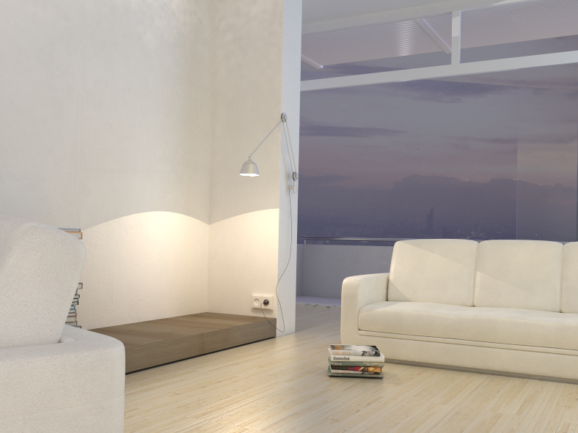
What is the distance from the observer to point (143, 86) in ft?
16.4

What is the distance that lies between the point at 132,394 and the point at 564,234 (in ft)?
17.0

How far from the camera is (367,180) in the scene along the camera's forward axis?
40.7ft

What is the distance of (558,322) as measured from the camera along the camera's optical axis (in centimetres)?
396

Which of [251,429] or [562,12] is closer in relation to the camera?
[251,429]

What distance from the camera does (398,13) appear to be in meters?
7.78

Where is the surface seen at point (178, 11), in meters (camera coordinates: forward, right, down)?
(5.41, -0.92, -1.71)

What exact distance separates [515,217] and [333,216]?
3.75m

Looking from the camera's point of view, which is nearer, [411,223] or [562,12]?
[562,12]

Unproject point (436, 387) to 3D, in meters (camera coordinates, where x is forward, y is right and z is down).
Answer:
(3.71, 0.84, 0.97)

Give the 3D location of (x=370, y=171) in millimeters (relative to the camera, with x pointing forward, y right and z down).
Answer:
(12416, 1535, -848)

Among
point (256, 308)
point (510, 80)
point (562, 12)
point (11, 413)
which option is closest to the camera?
point (11, 413)

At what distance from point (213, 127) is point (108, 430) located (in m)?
4.65

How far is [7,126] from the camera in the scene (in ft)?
12.8

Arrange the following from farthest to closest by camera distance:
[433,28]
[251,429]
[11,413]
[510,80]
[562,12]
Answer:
[510,80] → [433,28] → [562,12] → [251,429] → [11,413]

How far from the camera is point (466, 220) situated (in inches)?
505

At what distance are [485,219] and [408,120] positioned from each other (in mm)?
2472

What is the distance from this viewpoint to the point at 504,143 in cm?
1305

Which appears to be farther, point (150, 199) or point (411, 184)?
point (411, 184)

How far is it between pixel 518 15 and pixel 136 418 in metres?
6.69

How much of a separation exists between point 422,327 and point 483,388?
2.22 feet

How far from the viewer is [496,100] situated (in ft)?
42.8

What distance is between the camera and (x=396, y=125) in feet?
41.2
